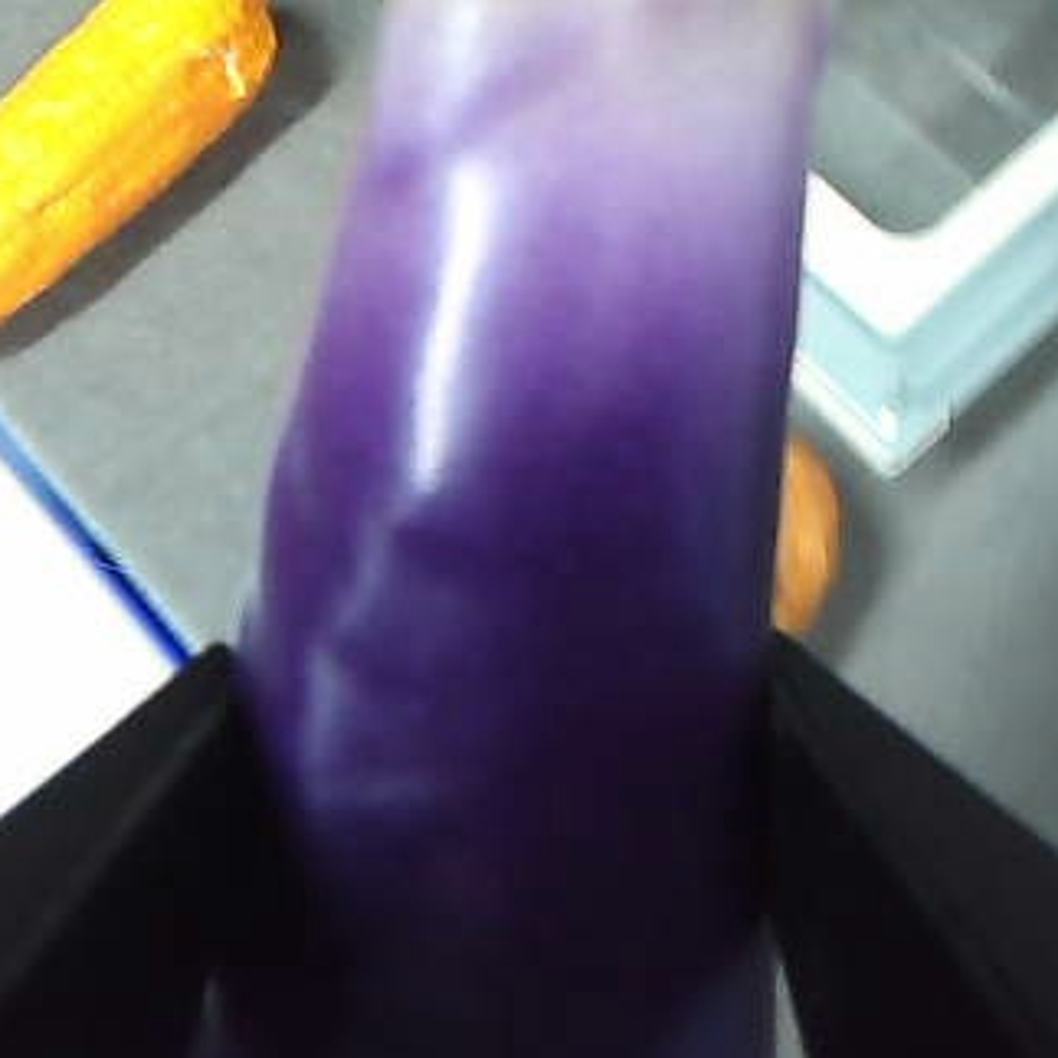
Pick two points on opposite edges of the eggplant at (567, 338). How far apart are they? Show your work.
Actual size ~ 3.4 cm
Edge pixels: (318, 323), (792, 353)
Size in the image = sqrt((792 - 318)**2 + (353 - 323)**2) = 475 px
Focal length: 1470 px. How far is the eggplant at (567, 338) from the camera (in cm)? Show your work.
Distance from the camera = focal length * actual size / size in the image = 1470 * 3.4 / 475 = 10.5 cm
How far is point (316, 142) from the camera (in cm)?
41.6
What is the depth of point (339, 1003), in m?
0.100
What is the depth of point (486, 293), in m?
0.097
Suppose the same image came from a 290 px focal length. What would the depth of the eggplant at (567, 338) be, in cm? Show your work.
Distance from the camera = focal length * actual size / size in the image = 290 * 3.4 / 475 = 2.1 cm
